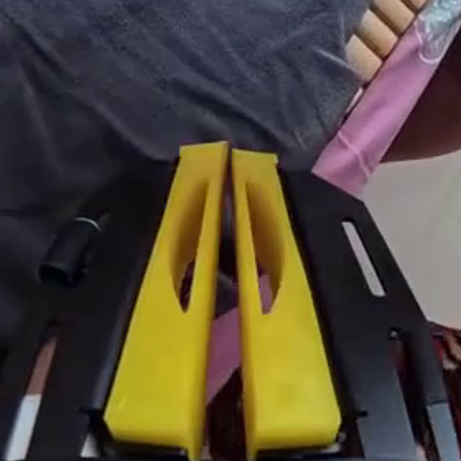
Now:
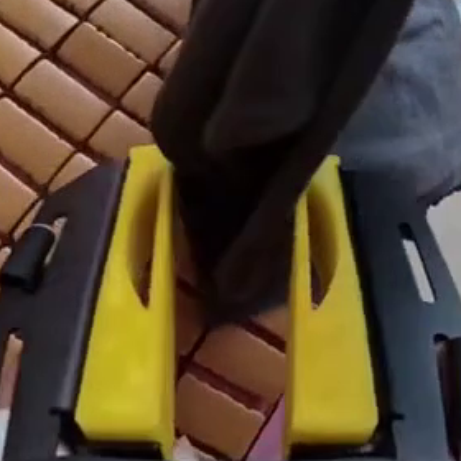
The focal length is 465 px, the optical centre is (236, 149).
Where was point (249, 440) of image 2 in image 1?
hidden
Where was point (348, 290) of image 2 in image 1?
moved
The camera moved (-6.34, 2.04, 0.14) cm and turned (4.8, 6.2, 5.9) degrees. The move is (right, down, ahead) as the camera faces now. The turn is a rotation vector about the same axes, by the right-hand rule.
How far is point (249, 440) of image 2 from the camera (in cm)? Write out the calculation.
Match in image 1: hidden, so can't triangulate
Depth by eye ≈ 15.0 cm
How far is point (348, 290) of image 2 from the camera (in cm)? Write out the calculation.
Match in image 1: it moved, so can't triangulate
Depth by eye ≈ 8.1 cm
